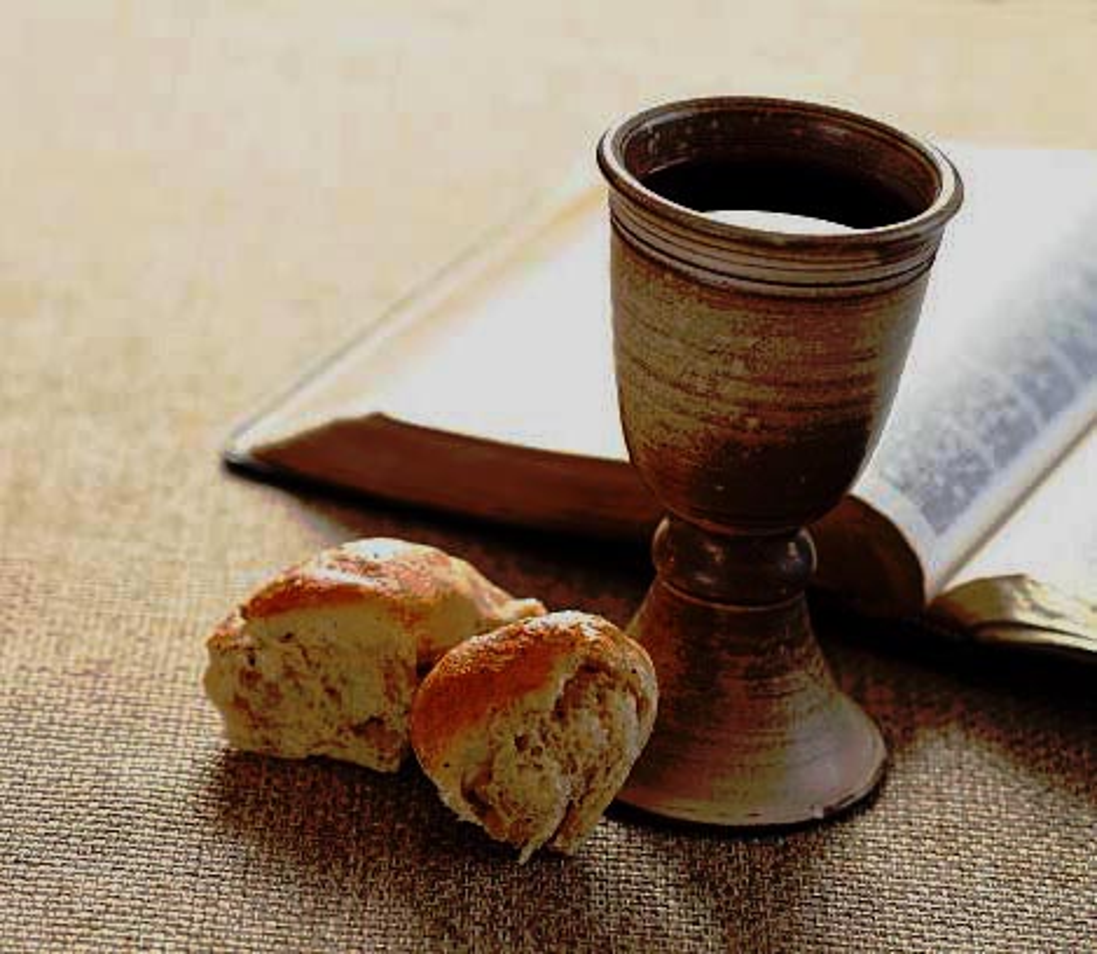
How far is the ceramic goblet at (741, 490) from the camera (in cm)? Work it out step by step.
Opposite edges: (777, 97), (777, 824)
Physical span: about 17.1 cm
Span in the image = 824 - 97 = 727 px
Focal length: about 3470 px
Depth = focal length * physical span / span in the image = 3470 * 17.1 / 727 = 81.6 cm
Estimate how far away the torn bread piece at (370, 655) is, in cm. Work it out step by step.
Opposite edges: (441, 550), (252, 752)
Physical span: about 6.7 cm
Span in the image = sqrt((441 - 252)^2 + (752 - 550)^2) = 277 px
Depth = focal length * physical span / span in the image = 3470 * 6.7 / 277 = 83.9 cm
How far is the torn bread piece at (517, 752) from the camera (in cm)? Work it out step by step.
Opposite edges: (604, 620), (461, 821)
Physical span: about 5.7 cm
Span in the image = sqrt((604 - 461)^2 + (821 - 620)^2) = 247 px
Depth = focal length * physical span / span in the image = 3470 * 5.7 / 247 = 80.1 cm
